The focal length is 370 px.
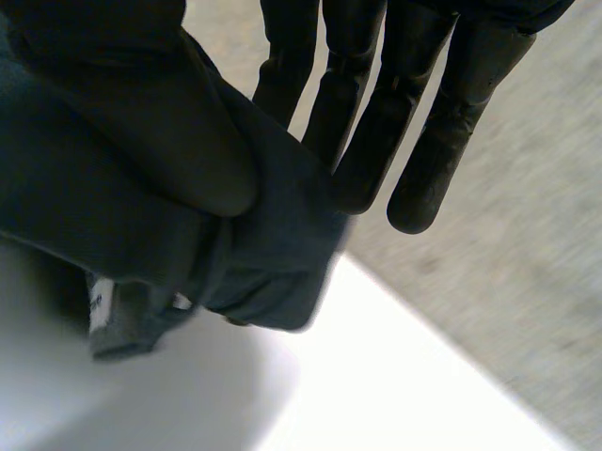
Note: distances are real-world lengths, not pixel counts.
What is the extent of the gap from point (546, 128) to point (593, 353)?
30.3 centimetres

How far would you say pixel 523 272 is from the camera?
506 millimetres

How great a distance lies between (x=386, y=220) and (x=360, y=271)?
0.089 meters

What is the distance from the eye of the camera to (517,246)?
1.664 feet

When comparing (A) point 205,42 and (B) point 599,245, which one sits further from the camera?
(A) point 205,42

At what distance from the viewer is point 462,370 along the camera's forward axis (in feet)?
1.588

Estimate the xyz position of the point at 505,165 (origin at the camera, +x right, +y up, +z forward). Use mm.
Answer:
(287, 78, 508)

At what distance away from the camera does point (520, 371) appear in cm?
51.4

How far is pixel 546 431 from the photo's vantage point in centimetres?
48.9

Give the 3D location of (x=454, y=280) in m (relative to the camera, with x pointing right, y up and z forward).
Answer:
(0.231, -0.085, 0.542)

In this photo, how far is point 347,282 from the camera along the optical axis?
49.7 centimetres

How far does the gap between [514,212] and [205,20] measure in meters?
0.622

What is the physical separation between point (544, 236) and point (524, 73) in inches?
8.66

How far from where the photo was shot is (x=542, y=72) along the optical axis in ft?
1.586

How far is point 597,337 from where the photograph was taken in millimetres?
477

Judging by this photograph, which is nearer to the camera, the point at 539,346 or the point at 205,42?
the point at 539,346

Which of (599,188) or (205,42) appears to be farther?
(205,42)

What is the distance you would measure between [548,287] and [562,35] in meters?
0.329

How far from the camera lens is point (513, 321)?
0.515 metres

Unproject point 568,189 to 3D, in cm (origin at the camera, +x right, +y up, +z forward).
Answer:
(35.4, 4.3, 48.0)

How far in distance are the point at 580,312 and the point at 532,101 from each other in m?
0.286
